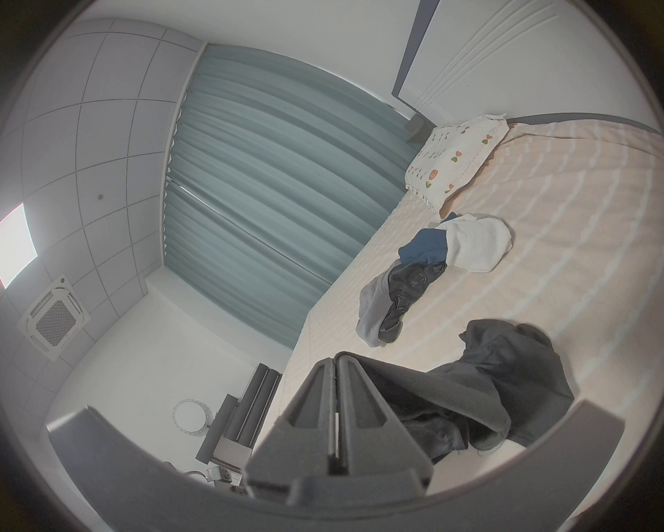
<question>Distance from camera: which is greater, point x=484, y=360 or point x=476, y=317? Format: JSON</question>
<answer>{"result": "point x=476, y=317"}</answer>
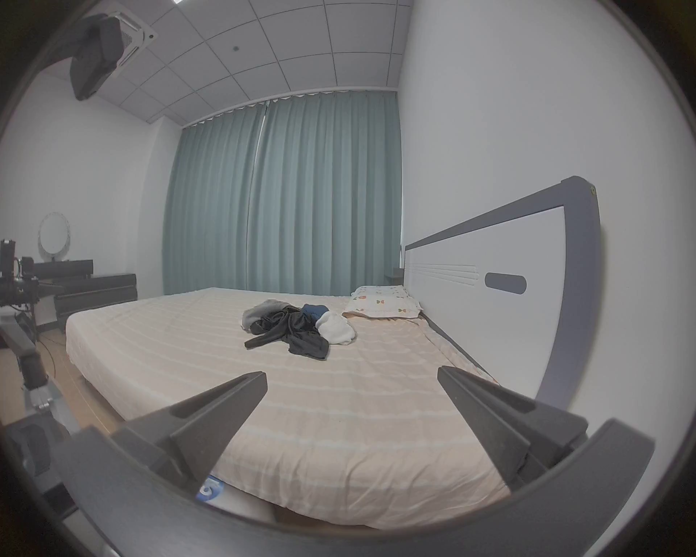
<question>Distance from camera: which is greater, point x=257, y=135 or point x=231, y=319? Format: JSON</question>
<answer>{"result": "point x=257, y=135"}</answer>
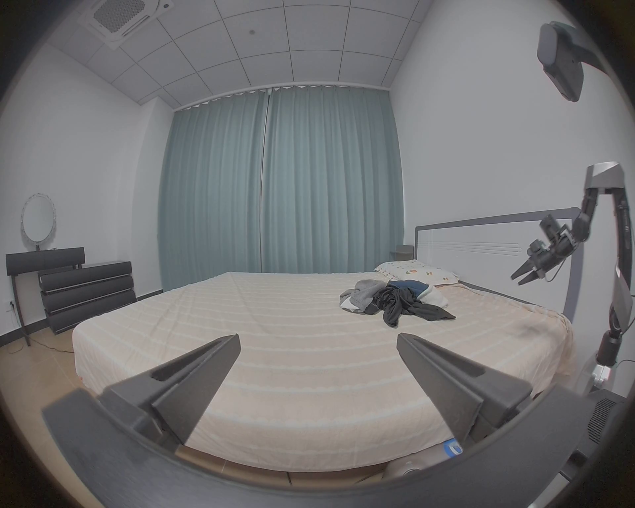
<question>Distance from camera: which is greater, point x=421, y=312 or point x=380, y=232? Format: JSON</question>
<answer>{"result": "point x=380, y=232"}</answer>
